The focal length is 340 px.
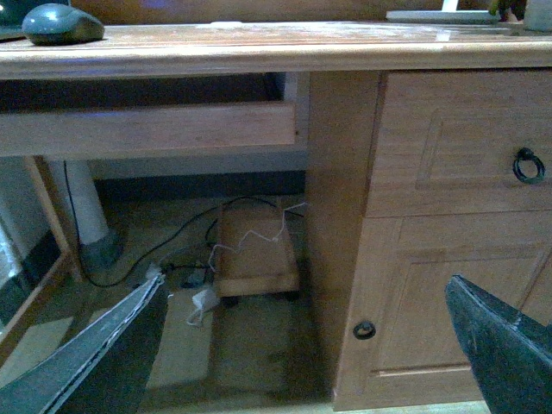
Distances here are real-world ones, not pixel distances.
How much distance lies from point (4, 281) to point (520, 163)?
1098 millimetres

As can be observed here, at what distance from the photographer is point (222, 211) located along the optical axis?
3.858ft

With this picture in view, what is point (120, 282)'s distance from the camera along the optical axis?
1.000 metres

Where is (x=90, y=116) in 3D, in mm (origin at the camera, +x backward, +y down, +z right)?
(-344, -95, -187)

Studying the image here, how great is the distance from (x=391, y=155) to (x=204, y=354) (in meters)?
0.679

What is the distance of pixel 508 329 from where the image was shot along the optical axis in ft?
0.253

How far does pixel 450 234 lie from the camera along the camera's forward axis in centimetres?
51.8

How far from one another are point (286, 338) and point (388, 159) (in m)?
0.599

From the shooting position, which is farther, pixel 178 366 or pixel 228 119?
pixel 178 366

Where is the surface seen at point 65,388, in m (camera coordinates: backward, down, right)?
(-0.061, 0.032, -0.038)

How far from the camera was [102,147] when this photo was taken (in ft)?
1.178

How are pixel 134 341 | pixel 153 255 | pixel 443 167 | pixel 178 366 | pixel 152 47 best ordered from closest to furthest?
pixel 134 341
pixel 152 47
pixel 443 167
pixel 178 366
pixel 153 255

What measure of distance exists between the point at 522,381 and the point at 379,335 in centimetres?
61.1

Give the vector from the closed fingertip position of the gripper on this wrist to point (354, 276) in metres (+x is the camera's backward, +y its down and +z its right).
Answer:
(-0.454, 0.083, 0.118)

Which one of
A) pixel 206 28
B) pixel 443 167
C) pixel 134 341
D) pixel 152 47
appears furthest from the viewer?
pixel 206 28

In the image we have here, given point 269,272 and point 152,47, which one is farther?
point 269,272

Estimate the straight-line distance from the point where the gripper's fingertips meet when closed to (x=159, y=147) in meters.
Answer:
0.308

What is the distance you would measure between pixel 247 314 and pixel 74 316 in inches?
18.17

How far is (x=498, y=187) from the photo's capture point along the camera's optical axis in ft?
1.560

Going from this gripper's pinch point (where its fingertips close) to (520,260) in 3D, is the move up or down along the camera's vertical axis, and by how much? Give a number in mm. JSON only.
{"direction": "down", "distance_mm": 58}

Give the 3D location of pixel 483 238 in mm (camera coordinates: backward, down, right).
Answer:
(-527, 42, 320)

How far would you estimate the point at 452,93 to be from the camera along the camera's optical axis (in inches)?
15.78

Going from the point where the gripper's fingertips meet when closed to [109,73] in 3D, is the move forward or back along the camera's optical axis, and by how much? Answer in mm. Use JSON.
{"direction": "forward", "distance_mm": 231}

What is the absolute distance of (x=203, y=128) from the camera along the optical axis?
35.9cm

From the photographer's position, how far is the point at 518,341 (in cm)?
7.4

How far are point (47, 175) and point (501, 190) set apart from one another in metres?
1.016

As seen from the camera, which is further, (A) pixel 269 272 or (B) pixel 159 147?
(A) pixel 269 272
